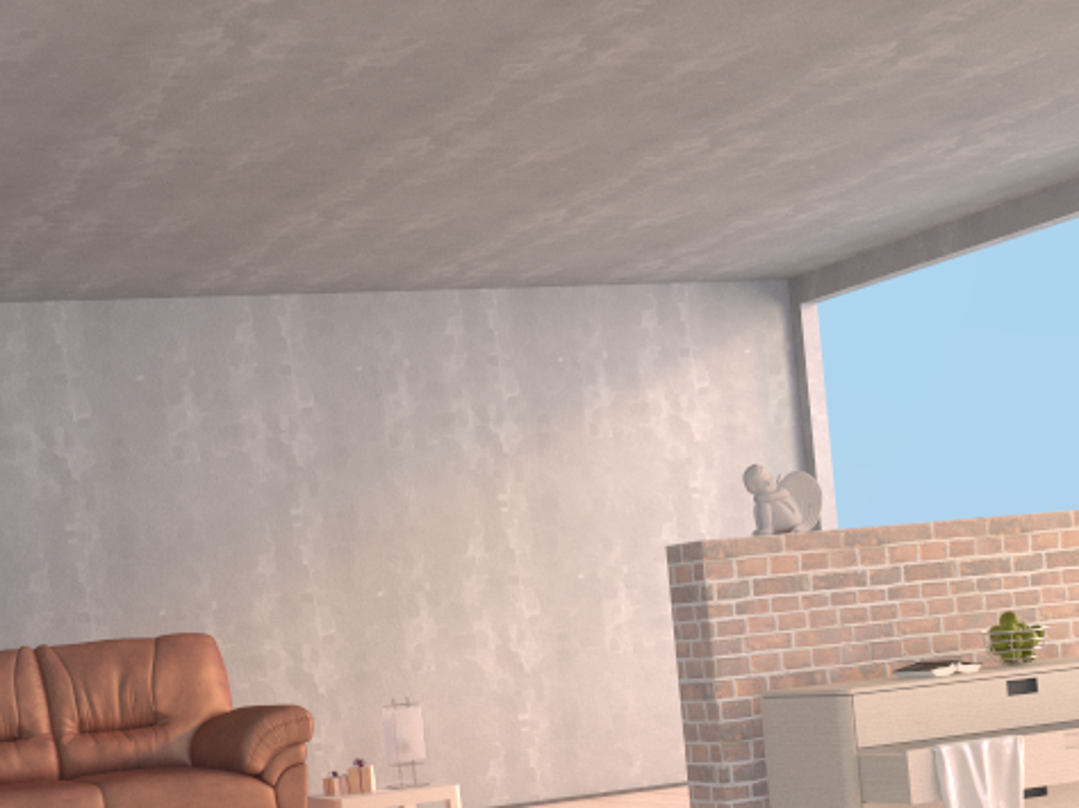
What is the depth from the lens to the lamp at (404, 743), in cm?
841.7
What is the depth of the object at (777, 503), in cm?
597.7
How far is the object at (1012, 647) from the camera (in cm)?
588.2
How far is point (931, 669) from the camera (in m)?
5.69
